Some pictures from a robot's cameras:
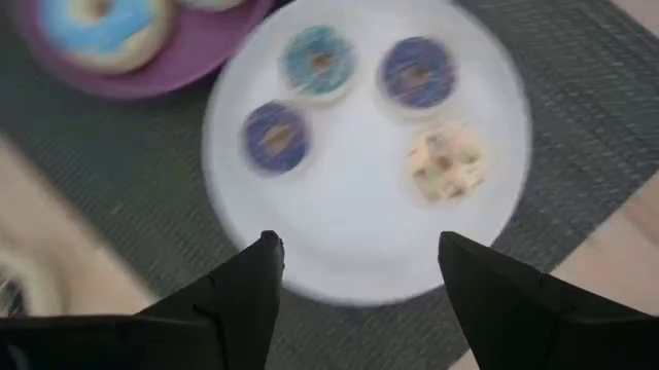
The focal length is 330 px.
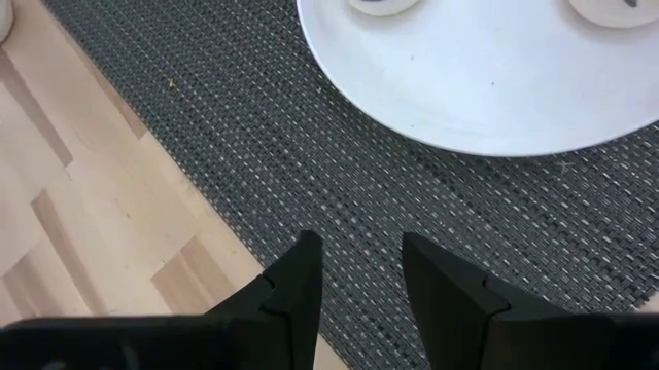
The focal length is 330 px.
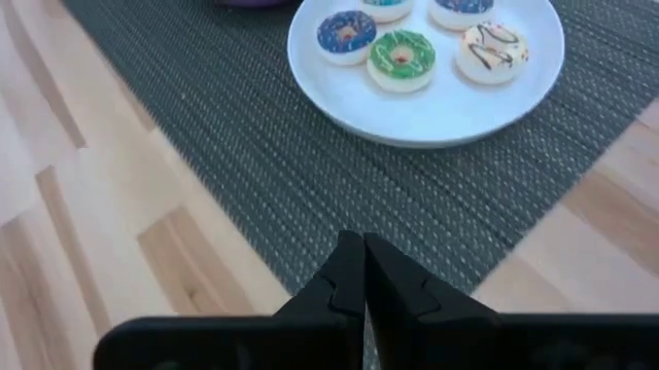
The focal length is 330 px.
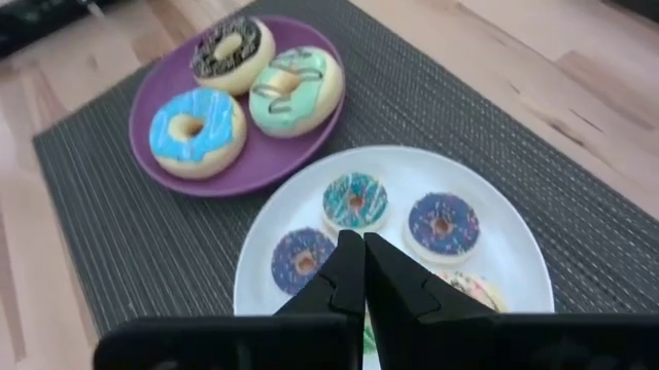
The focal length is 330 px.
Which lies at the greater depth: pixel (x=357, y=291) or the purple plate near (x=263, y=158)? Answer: the purple plate near (x=263, y=158)
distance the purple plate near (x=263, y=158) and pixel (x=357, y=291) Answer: 227 mm
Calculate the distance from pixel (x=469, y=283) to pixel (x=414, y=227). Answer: 47 mm
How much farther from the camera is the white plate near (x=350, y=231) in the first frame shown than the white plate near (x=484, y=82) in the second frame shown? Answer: 63 mm
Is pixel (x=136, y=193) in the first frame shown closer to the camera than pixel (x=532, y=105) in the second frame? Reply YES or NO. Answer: NO
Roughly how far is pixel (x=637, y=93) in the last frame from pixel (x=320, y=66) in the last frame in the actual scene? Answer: 254 mm
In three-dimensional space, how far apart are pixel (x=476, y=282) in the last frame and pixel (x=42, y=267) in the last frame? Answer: 338 mm
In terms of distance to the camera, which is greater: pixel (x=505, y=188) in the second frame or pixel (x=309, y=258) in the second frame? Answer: pixel (x=505, y=188) in the second frame
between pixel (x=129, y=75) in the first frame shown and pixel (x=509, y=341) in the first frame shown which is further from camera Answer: pixel (x=129, y=75) in the first frame shown
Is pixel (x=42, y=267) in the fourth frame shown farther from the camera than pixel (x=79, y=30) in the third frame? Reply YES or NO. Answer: NO
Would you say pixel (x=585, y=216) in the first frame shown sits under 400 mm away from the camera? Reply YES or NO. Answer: YES
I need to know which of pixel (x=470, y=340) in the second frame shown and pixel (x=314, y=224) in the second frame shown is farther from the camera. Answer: pixel (x=314, y=224) in the second frame shown
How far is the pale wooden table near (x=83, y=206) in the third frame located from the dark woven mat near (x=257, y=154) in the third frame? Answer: 131 mm
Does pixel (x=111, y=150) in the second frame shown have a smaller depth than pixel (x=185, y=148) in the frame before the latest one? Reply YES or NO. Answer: YES
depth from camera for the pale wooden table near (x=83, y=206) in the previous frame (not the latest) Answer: 241 mm
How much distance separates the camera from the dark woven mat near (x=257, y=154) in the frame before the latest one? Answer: 243 mm
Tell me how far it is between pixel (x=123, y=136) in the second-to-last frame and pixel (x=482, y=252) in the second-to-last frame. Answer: 275 mm
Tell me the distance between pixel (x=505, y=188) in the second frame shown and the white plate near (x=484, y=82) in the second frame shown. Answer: 52 mm
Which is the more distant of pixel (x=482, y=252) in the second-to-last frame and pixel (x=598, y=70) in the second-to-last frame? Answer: pixel (x=598, y=70) in the second-to-last frame
